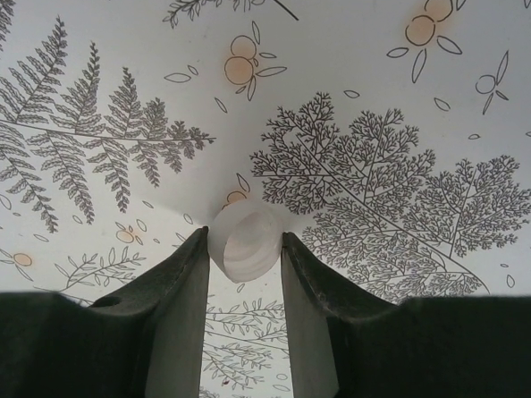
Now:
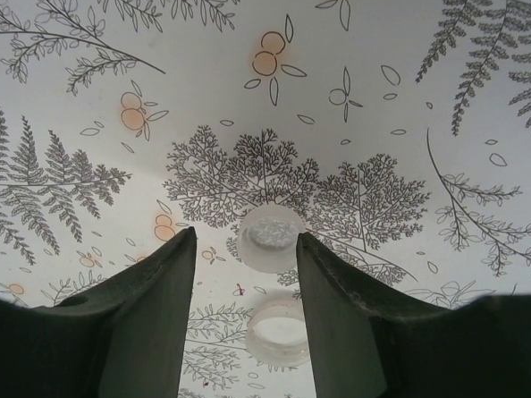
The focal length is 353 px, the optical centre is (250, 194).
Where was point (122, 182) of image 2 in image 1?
[201, 147]
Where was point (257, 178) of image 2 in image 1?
[364, 163]
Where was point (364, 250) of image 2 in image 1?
[448, 256]
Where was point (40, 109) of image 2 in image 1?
[120, 38]
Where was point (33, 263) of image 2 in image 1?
[54, 231]
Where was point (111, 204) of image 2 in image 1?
[177, 171]
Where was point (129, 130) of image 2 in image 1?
[229, 83]
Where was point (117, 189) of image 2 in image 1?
[191, 153]
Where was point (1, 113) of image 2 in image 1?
[63, 33]
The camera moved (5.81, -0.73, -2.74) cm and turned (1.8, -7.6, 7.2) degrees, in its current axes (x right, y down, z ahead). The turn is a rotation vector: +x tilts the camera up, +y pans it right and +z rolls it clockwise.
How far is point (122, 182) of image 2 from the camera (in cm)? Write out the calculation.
Match in image 1: (201, 147)
Lens distortion: small
With the camera's turn undone = (201, 147) rotated by (-1.8, 7.6, -7.2) degrees = (243, 162)
Disparity in x = 243 - 122 = 121 px
Pixels from centre = 243 - 250 = -7 px
Depth = (focal length × move right - pixels from centre × move ahead) / disparity = (353 × 5.81 - (-7) × (-2.74)) / 121 = (2050.93 - 19.18) / 121 = 2031.75 / 121 = 16.8 cm
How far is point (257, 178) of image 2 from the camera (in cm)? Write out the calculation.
Match in image 1: (364, 163)
Lens distortion: small
With the camera's turn undone = (364, 163) rotated by (-1.8, 7.6, -7.2) degrees = (413, 155)
Disparity in x = 413 - 257 = 156 px
Pixels from centre = 413 - 250 = 163 px
Depth = (focal length × move right - pixels from centre × move ahead) / disparity = (353 × 5.81 - 163 × (-2.74)) / 156 = (2050.93 - (-446.62)) / 156 = 2497.55 / 156 = 16.0 cm
